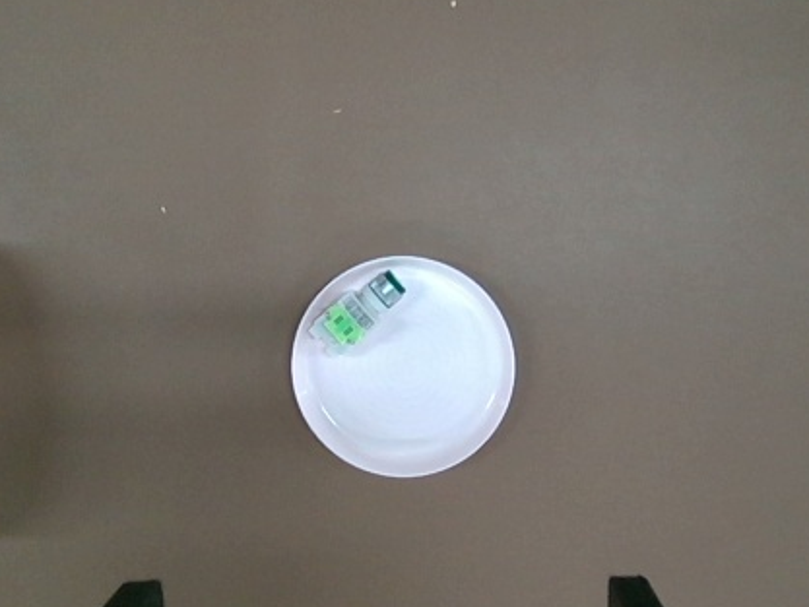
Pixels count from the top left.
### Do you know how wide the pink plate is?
19 centimetres.

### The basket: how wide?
Not in frame.

